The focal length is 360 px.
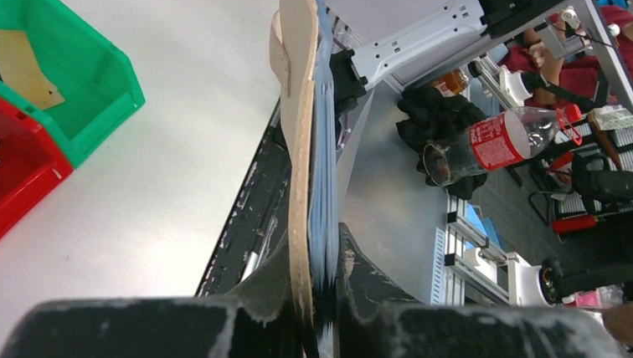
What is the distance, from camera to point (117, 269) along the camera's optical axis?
1.330ft

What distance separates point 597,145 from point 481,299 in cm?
357.6

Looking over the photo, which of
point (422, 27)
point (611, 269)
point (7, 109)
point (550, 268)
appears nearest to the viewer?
point (7, 109)

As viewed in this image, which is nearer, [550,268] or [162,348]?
[162,348]

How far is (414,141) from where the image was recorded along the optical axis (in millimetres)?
847

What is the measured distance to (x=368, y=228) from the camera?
68.8 cm

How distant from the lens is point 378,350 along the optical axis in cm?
3.2

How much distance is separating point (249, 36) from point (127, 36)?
0.211m

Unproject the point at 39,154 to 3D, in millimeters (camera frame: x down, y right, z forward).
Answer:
(-24, -268, 354)

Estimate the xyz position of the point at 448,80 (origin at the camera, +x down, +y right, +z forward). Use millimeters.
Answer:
(-249, 334, 909)

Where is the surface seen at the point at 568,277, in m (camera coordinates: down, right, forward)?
(0.243, 0.624, 0.872)

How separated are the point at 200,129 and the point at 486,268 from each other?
30.66 inches

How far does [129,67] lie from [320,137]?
40.1cm

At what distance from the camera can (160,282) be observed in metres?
0.430

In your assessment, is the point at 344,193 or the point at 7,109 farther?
the point at 344,193

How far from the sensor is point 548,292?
90.1 centimetres

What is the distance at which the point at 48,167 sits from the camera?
35.6 cm

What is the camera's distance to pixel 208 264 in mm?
472

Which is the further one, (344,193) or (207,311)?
(344,193)

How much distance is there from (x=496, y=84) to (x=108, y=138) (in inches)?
53.74

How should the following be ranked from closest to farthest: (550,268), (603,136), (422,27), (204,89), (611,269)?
(422,27) → (204,89) → (611,269) → (550,268) → (603,136)

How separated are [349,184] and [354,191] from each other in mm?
18

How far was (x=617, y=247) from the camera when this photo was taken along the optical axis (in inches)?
145.56
